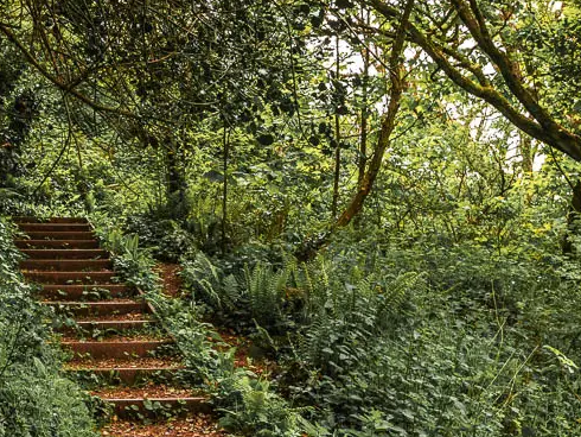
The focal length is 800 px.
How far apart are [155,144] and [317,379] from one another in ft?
15.2

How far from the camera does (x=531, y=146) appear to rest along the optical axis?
51.9 ft

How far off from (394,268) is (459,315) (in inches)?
41.2

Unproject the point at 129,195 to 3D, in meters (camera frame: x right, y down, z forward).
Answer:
(-3.27, -0.47, 16.01)

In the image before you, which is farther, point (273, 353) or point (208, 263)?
point (208, 263)

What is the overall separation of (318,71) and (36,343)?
171 inches

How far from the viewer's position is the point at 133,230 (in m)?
14.7

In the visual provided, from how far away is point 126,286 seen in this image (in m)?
11.0

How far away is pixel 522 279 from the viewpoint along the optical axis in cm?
1195

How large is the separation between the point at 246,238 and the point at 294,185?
1.24 meters

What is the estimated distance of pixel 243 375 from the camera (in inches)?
315

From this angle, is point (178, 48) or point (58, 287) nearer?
point (178, 48)

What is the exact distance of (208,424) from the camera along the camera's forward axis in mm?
7599

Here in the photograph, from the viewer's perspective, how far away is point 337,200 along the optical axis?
1360 cm

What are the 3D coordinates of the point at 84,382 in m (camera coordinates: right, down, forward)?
(-2.06, 1.65, 7.75)

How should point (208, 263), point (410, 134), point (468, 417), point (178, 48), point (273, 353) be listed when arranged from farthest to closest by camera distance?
1. point (410, 134)
2. point (208, 263)
3. point (273, 353)
4. point (468, 417)
5. point (178, 48)

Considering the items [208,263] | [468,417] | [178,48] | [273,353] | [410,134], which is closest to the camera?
[178,48]

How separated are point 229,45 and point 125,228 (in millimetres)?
11082

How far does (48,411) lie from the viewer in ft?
19.0

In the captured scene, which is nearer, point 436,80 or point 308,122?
point 308,122

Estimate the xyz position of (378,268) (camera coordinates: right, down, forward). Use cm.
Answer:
(114, 68, 1080)

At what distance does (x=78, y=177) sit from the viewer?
8648 mm

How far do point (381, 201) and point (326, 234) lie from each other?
262 centimetres
